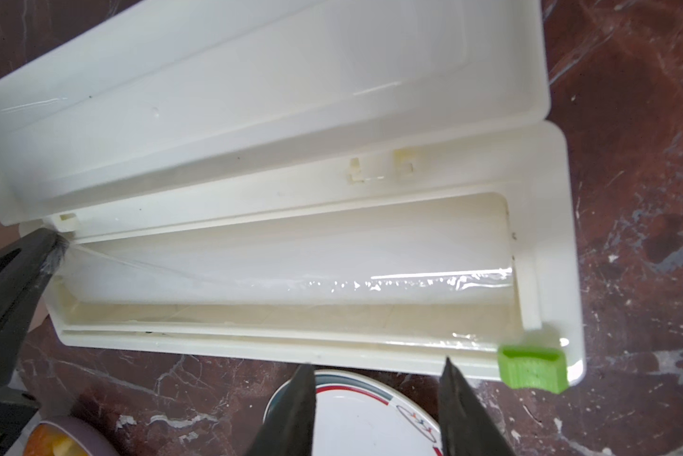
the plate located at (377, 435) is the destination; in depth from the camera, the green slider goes farther
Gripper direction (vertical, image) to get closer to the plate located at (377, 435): down.
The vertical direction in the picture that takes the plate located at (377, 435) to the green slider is up.
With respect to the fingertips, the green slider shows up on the right side of the frame.
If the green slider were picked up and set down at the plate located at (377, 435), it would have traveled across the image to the left.
